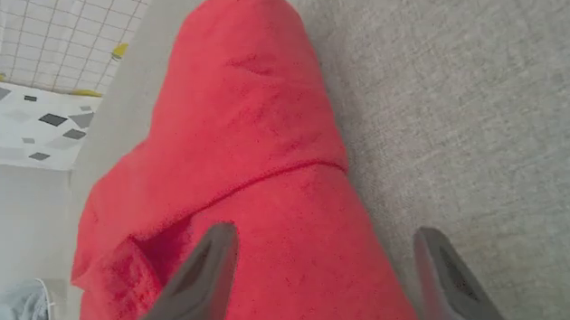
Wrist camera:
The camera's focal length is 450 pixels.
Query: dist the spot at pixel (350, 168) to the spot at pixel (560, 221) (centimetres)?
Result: 6.7 cm
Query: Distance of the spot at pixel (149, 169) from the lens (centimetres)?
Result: 14.9 cm
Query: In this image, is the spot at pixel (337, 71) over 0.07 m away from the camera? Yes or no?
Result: Yes
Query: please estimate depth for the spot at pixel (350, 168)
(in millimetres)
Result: 146 mm
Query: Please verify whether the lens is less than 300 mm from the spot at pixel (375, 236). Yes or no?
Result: Yes
